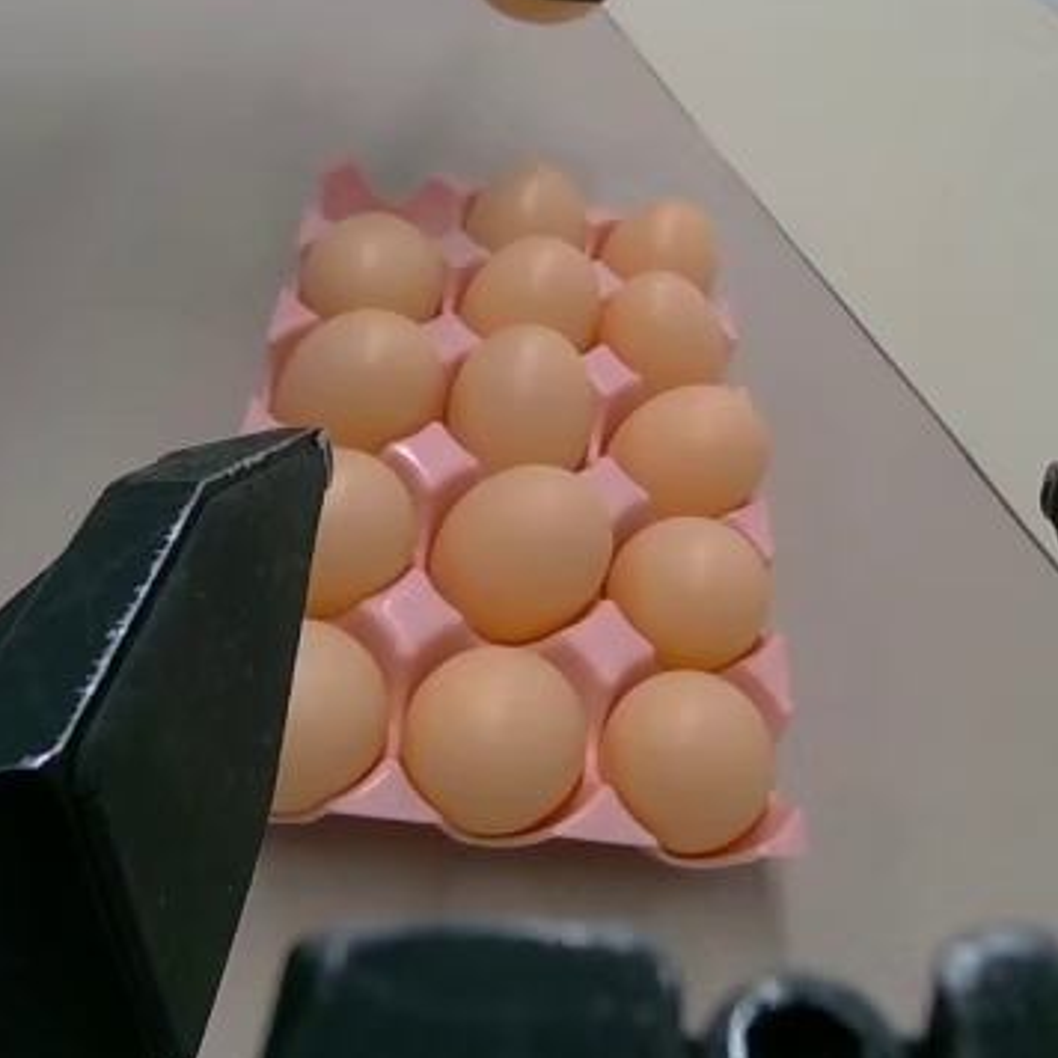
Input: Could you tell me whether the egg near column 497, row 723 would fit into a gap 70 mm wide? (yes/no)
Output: yes
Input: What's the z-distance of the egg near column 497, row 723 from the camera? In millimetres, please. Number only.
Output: 240
